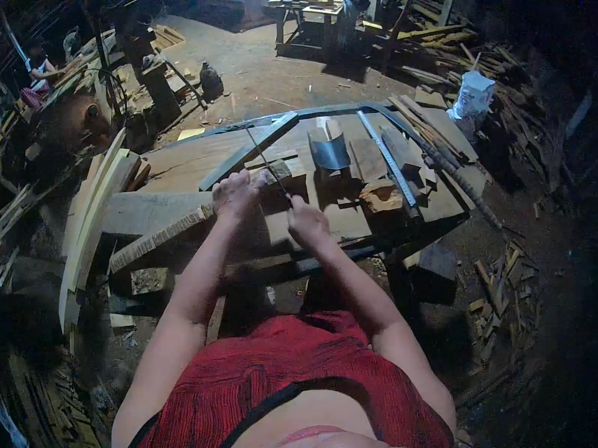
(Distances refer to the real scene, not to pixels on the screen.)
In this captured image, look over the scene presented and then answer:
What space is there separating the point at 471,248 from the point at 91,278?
6.232ft

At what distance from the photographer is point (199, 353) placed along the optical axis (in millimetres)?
222

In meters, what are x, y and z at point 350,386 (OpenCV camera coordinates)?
(0.059, 0.170, 0.194)

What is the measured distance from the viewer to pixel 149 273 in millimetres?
1180

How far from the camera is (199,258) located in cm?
34.4

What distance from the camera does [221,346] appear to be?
0.791 ft

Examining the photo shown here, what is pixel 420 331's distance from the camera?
40.63 inches

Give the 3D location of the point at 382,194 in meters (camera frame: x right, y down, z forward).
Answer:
(0.210, -0.073, 0.544)

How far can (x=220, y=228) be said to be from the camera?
15.27 inches

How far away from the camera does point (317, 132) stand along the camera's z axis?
0.63 metres

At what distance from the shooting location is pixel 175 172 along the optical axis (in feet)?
1.95

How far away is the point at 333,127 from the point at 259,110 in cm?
120.3

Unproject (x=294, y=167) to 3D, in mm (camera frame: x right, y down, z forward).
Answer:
(-9, -143, 570)

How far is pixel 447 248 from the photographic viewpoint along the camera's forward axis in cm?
111.6
